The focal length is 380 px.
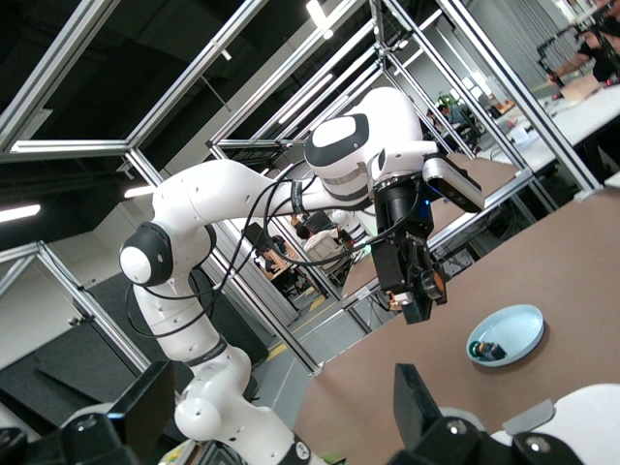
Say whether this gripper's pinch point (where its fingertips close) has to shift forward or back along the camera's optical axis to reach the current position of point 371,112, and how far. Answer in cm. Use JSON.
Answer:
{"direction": "forward", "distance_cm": 36.5}

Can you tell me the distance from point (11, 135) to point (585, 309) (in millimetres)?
1441

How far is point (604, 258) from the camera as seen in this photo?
0.84 metres

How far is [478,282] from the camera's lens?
116.6 cm

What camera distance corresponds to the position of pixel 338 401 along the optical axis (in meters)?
1.16

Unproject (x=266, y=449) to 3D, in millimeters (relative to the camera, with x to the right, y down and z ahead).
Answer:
(-95, 451, 777)

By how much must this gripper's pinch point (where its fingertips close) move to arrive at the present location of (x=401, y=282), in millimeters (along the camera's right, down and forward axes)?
(126, 3, 320)

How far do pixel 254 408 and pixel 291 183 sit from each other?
0.50m

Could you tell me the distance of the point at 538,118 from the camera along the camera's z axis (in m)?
1.13

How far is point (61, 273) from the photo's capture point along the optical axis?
1.44m

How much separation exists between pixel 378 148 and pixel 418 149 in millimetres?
55

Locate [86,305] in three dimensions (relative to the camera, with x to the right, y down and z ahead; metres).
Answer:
(-0.890, 0.282, 1.465)

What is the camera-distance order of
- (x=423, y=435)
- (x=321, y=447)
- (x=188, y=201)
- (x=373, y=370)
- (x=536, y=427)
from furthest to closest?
(x=373, y=370), (x=321, y=447), (x=188, y=201), (x=536, y=427), (x=423, y=435)

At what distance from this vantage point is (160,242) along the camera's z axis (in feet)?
2.04

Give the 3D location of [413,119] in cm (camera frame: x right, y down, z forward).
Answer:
(14.2, -16.1, 52.6)

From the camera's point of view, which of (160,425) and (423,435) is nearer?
(423,435)

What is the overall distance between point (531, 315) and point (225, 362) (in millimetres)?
692

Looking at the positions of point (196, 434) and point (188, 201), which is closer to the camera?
point (188, 201)

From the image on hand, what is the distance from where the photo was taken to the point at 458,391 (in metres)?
0.82

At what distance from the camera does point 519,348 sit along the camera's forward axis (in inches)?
31.15

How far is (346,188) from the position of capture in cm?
56.0

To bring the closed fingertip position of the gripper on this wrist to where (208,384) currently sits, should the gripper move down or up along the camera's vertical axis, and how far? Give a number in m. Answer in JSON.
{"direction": "down", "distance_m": 0.241}

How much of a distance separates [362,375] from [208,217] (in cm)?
80.8

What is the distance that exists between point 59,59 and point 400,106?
0.85 metres

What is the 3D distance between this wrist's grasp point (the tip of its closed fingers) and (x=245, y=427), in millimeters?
701

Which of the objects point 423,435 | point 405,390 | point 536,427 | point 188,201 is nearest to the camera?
point 423,435

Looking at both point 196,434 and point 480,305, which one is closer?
point 196,434
